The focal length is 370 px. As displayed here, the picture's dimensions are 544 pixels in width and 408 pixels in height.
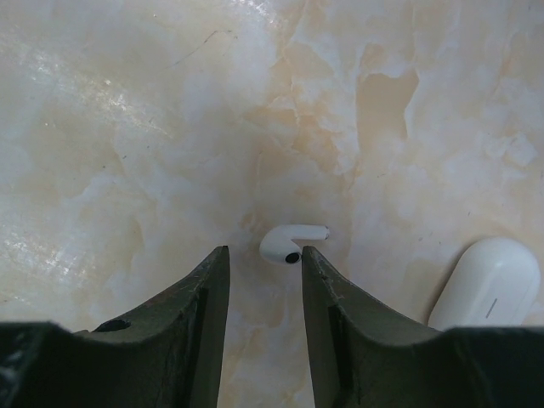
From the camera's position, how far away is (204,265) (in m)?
0.12

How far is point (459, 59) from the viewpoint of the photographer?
169mm

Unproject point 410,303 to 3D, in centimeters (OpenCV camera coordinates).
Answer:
(6.8, 4.9, 18.0)

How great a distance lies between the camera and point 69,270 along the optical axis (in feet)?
0.47

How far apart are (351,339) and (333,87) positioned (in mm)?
119

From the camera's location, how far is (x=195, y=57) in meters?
0.14

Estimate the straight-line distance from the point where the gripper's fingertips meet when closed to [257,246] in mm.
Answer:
12

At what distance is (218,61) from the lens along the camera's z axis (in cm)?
14.7

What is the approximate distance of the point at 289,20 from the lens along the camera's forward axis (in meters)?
0.15

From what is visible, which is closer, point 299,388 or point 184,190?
point 184,190

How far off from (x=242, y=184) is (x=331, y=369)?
9.2 cm

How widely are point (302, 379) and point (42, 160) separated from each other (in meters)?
0.15

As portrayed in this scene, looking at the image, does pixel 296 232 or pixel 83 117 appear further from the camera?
pixel 296 232

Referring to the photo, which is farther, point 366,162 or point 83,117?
point 366,162

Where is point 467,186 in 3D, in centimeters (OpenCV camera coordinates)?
(9.6, -0.9, 17.9)

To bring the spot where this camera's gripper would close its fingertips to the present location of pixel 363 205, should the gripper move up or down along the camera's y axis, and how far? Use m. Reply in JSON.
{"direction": "up", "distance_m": 0.021}

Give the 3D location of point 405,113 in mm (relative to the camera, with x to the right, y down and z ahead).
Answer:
(61, -41, 167)

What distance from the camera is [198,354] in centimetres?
8.2

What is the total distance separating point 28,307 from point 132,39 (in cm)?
11.1

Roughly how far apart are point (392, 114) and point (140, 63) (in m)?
0.11

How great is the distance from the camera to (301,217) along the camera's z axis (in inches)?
6.40

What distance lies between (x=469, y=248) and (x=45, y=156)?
19.0 centimetres

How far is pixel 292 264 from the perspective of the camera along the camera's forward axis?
0.540ft

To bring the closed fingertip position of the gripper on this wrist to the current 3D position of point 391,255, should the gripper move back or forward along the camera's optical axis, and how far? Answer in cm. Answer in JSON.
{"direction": "forward", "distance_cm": 2.6}

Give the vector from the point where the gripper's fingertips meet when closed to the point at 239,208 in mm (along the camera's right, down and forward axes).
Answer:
(-11, -19, 7)
